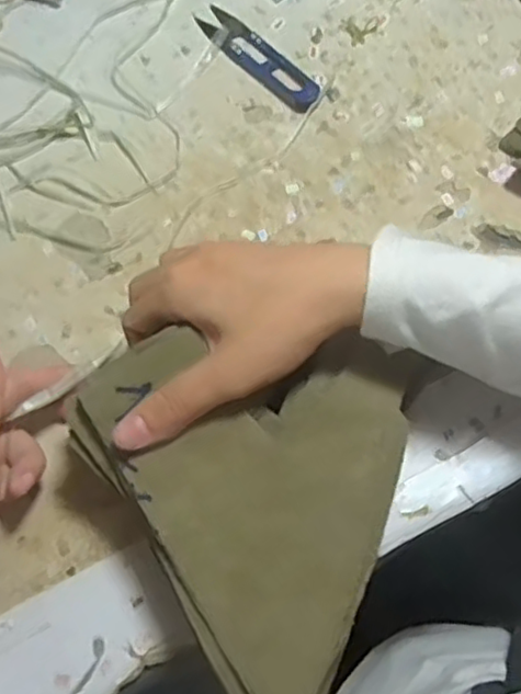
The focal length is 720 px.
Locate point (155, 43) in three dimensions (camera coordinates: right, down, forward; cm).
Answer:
(-6.6, -19.3, 45.9)

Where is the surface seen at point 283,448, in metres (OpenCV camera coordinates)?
(0.010, 0.042, 0.301)

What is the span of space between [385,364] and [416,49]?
22.8cm

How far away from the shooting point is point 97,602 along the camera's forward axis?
1.125 ft

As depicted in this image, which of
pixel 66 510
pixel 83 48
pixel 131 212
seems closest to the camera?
pixel 66 510

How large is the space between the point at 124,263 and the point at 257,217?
78 millimetres

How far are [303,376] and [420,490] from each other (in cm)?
8.6

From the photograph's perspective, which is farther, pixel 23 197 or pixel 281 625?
pixel 23 197

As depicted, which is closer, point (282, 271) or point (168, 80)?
point (282, 271)

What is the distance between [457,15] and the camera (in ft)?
1.48

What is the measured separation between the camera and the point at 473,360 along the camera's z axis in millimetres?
305

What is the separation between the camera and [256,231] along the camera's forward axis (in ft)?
1.34

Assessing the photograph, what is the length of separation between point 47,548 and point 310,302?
178 mm

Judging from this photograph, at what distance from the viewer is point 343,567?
289mm

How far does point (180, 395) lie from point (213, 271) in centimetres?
5.6

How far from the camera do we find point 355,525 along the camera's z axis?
29.4 cm

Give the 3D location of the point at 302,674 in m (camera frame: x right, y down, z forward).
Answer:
(0.016, 0.125, 0.279)

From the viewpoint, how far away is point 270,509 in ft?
0.96

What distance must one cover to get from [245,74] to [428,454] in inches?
10.13

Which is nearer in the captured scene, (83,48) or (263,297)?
(263,297)

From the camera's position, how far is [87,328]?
1.292 feet

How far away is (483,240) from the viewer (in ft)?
1.28

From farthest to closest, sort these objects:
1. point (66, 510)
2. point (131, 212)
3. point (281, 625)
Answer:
point (131, 212) > point (66, 510) > point (281, 625)
